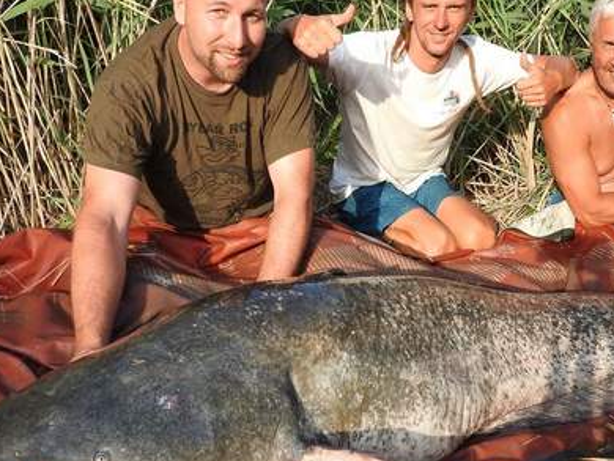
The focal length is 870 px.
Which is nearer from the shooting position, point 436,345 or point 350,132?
point 436,345

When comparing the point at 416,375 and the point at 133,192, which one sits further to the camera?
the point at 133,192

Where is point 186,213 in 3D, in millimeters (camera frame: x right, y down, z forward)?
(-496, -70, 3675)

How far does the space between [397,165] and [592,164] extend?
0.92 meters

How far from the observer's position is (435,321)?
253 cm

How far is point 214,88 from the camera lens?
11.1 ft

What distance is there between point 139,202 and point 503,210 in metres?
2.14

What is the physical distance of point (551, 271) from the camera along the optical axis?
11.8 ft

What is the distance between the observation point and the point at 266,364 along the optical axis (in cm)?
218

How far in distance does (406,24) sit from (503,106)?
46.2 inches

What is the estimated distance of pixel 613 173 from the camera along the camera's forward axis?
13.0ft

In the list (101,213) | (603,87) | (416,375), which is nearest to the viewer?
(416,375)

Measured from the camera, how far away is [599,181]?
3851 millimetres

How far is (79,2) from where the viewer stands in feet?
13.2

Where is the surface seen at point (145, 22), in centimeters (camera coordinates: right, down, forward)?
(-73, -94, 410)

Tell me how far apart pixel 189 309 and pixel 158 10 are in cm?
236

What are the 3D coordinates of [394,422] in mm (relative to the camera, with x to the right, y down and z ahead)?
(239, 526, 2364)

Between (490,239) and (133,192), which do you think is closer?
(133,192)

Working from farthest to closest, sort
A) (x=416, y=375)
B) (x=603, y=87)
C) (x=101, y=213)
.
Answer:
(x=603, y=87), (x=101, y=213), (x=416, y=375)

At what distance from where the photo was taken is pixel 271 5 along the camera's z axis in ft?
14.7

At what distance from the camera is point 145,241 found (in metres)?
3.51

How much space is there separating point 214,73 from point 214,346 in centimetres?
140

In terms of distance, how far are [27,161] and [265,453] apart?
7.96 feet
